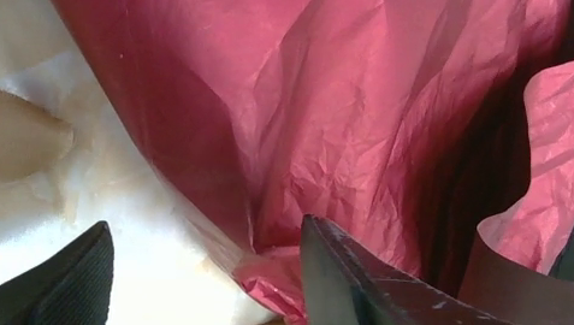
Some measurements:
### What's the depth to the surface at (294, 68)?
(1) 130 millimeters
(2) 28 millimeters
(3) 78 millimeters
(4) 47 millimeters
(1)

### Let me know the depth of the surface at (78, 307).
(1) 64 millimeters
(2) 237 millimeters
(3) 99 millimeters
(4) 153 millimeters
(3)

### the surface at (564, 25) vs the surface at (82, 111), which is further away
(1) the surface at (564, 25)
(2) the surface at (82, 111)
(1)

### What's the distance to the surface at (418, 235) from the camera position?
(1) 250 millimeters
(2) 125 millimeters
(1)

